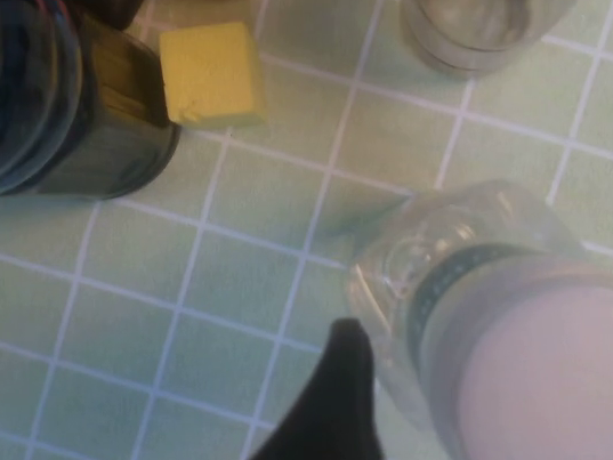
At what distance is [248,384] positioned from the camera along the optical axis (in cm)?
31.4

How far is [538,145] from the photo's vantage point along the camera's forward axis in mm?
310

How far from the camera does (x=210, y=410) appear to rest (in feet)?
1.032

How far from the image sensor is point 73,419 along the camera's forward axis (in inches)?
12.49

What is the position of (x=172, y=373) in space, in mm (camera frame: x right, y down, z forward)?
(-61, 66, 316)

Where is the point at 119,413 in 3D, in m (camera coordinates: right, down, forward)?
(-0.086, 0.084, 0.316)

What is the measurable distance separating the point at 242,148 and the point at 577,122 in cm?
15.1

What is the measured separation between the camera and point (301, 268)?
1.031 ft

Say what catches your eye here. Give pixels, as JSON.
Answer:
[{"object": "white cap", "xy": [573, 404]}]

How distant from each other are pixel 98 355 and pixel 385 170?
15.7cm

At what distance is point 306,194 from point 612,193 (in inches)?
5.38

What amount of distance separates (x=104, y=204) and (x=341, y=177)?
0.110 metres

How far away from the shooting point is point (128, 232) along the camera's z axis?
0.318 m

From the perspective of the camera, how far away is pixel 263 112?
298mm

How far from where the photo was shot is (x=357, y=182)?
31.4cm
